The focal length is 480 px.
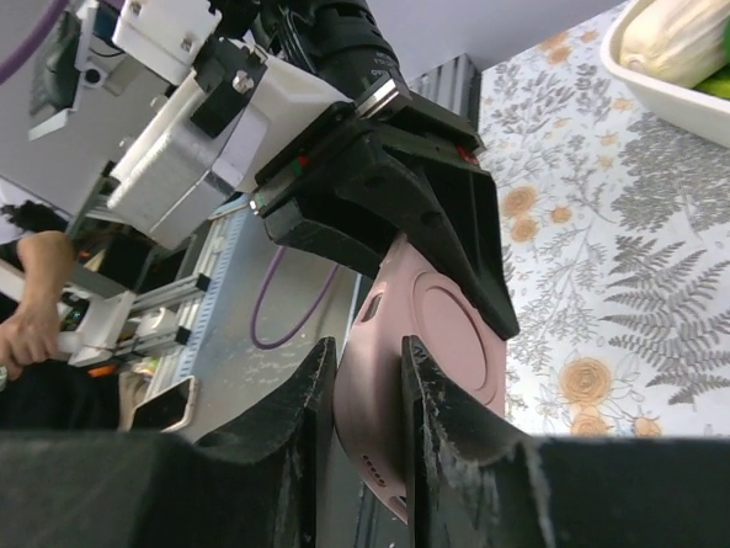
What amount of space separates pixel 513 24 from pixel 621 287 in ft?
1.496

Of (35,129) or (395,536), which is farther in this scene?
(35,129)

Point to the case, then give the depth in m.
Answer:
(371,409), 0.134 m

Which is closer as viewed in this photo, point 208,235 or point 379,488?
point 379,488

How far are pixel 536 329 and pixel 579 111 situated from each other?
26.3cm

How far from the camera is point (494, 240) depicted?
0.775ft

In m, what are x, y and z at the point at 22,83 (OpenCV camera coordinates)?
(-1.302, -0.725, 1.853)

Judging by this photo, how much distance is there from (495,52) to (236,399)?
628 millimetres

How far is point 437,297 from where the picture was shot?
0.191 metres

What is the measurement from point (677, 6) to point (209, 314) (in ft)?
2.440

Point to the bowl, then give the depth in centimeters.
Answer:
(676, 84), 39.9 centimeters

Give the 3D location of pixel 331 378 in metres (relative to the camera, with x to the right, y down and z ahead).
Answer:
(-0.007, 0.023, 0.104)

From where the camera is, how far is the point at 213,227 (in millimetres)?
1009

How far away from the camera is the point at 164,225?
144 millimetres

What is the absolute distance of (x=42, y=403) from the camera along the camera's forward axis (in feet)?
3.143

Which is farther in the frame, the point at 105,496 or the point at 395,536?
the point at 395,536

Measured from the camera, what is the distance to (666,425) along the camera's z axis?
331 millimetres

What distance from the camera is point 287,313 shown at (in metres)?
0.690

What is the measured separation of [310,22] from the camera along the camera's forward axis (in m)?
0.205
